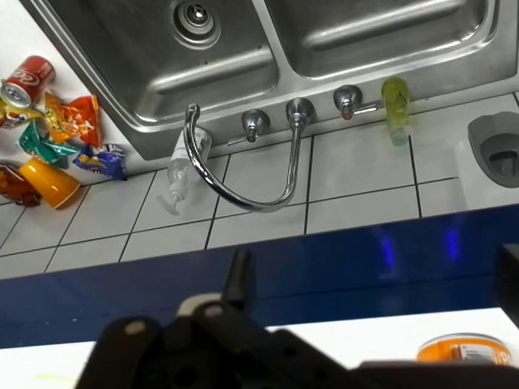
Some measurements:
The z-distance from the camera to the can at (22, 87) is 833 millimetres.
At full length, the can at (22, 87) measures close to 116 millimetres.
